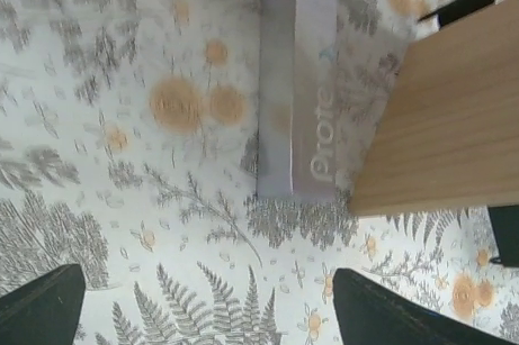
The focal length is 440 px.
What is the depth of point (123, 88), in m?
0.284
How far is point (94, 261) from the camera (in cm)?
26.8
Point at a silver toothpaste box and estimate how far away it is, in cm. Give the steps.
Pixel: (298, 119)
Endpoints: (260, 83), (333, 85)
Size in the image = √((333 − 260)² + (85 − 83)²) = 73 px
True size ≈ 5.4 cm
Distance from the camera = focal length × true size / size in the image = 440 × 5.4 / 73 = 32.5 cm
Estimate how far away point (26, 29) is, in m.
0.256
